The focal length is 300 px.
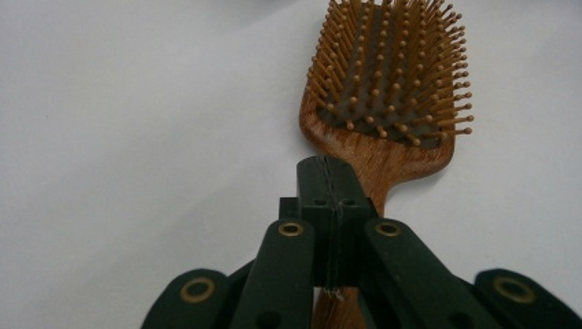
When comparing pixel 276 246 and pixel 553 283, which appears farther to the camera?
pixel 553 283

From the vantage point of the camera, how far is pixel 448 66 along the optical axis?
15.7 cm

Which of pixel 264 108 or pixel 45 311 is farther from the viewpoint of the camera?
pixel 264 108

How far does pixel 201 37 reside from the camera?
19.9cm

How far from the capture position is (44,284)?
11.9 cm

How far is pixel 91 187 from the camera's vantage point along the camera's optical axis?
14.1 cm

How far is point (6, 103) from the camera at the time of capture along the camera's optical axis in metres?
0.16

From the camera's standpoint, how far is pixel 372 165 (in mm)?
132

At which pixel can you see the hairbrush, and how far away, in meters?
(391, 76), 0.148 meters

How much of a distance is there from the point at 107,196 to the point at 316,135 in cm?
10.2

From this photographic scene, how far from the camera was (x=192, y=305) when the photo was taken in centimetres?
5.3

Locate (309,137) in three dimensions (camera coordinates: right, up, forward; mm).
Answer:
(9, 13, 143)

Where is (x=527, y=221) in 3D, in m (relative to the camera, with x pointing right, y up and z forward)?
(0.120, -0.029, 0.150)

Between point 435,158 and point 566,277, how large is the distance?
81 millimetres

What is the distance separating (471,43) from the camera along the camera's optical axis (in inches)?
8.59

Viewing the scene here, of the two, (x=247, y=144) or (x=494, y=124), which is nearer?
(x=247, y=144)

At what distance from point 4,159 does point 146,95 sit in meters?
0.07
